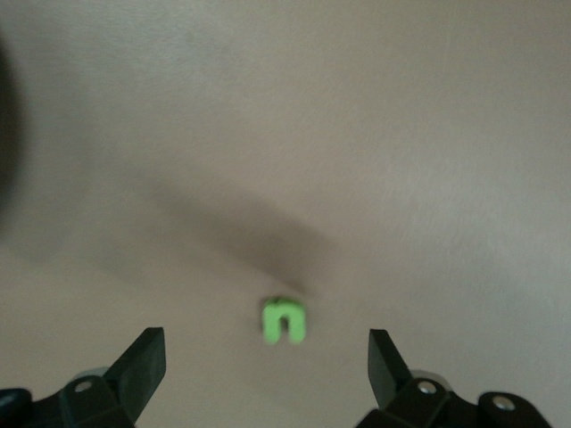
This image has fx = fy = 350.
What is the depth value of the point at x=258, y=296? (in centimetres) 20.3 cm.
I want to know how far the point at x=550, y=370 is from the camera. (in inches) 8.3 in.
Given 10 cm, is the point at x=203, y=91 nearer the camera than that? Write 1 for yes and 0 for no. 0
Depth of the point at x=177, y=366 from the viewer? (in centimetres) 21.4 cm.
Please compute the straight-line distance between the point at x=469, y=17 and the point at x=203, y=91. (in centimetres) 13.8 cm.
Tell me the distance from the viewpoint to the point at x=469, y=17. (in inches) 6.7 in.
